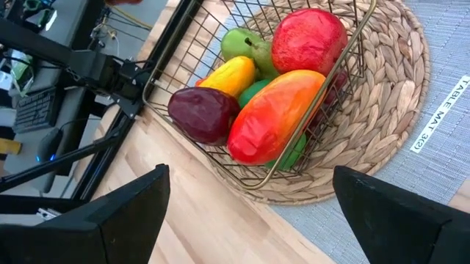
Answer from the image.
The alignment correction needed for the red apple located at x=311, y=36 in the tool frame is 69mm right and 65mm up.
Projected onto the approach axis, the distance from the fingertips to the dark plum located at x=203, y=108 comes to 162mm.
The along-axis distance from the fingertips to the green fruit located at x=236, y=48 works out to 293mm.
The arm's lateral step to align the jaws with the green fruit located at x=236, y=48 is 7mm left.
For the fingertips to be even with the red apple located at x=311, y=36, the arm must advance 167mm.
The left-right offset of the dark plum located at x=203, y=108 with respect to the end effector is 44mm left.
